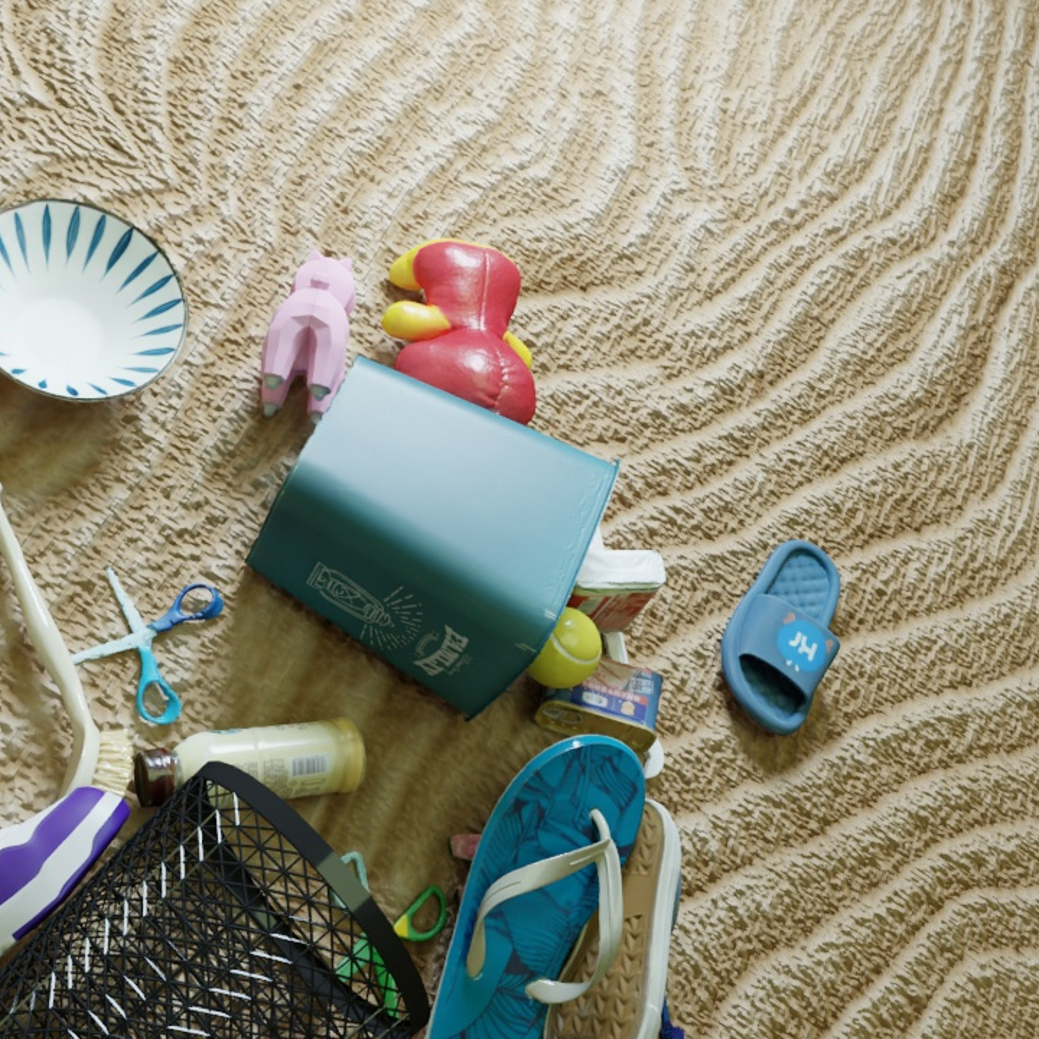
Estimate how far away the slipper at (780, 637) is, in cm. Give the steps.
Edge pixels: (824, 551), (746, 713)
Real size across the line of sight ≈ 16.6 cm
Size in the image = √((824 − 746)² + (713 − 551)²) = 180 px
Focal length ≈ 1320 px
Depth = focal length × real size ÷ size in the image = 1320 × 16.6 ÷ 180 = 121.7 cm
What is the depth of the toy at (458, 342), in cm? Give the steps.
Edge pixels: (460, 241), (460, 398)
Real size across the line of sight ≈ 13.9 cm
Size in the image = 398 − 241 = 157 px
Depth = focal length × real size ÷ size in the image = 1320 × 13.9 ÷ 157 = 116.9 cm
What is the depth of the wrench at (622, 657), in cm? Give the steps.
Edge pixels: (616, 550), (656, 777)
Real size across the line of sight ≈ 20.3 cm
Size in the image = √((656 − 616)² + (777 − 550)²) = 230 px
Depth = focal length × real size ÷ size in the image = 1320 × 20.3 ÷ 230 = 116.5 cm
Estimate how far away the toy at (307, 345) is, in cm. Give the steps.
Edge pixels: (333, 258), (311, 421)
Real size across the line of sight ≈ 13.7 cm
Size in the image = √((333 − 311)² + (421 − 258)²) = 164 px
Depth = focal length × real size ÷ size in the image = 1320 × 13.7 ÷ 164 = 110.3 cm
